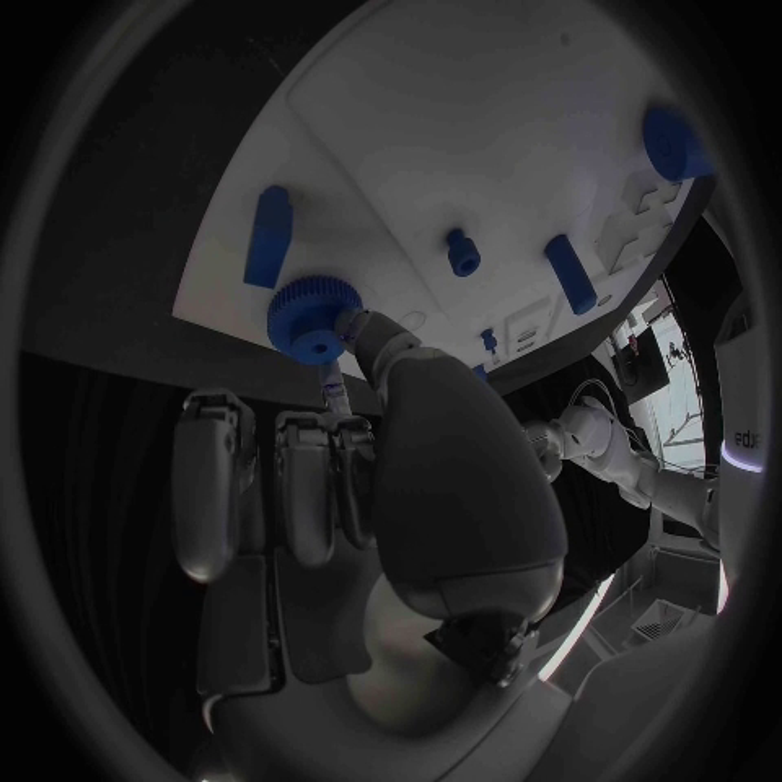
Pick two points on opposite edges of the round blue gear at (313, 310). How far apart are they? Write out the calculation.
Real span ≈ 4.7 cm
Edges: (293, 357), (329, 277)
Span in pixels = √((329 − 293)² + (357 − 277)²) = 88 px
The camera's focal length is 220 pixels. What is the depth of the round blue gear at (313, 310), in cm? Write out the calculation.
Distance = focal length × real span ÷ span in pixels = 220 × 4.7 ÷ 88 = 11.8 cm
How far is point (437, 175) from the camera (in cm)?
6.2
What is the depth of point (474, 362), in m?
0.297
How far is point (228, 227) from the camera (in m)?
0.068
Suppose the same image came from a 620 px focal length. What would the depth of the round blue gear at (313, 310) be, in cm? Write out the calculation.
Distance = focal length × real span ÷ span in pixels = 620 × 4.7 ÷ 88 = 33.1 cm
